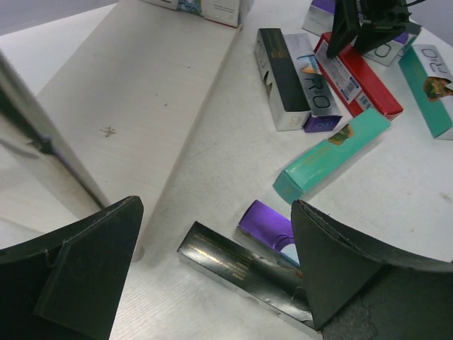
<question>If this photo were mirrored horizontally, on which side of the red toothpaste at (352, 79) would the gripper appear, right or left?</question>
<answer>right</answer>
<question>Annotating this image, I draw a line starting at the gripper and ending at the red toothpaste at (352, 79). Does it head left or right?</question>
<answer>right</answer>
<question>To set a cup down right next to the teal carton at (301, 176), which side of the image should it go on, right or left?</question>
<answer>right</answer>
